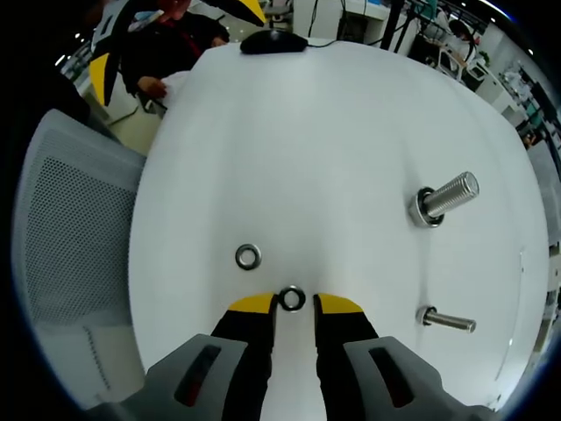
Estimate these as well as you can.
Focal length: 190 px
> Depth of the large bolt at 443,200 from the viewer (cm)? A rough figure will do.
about 10 centimeters
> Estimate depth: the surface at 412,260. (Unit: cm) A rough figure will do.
about 12 centimeters
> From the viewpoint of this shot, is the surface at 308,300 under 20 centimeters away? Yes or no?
yes
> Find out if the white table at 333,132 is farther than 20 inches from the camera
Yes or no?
no
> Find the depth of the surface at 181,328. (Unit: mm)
about 112 millimeters
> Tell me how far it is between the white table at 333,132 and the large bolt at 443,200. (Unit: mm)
about 113 millimeters
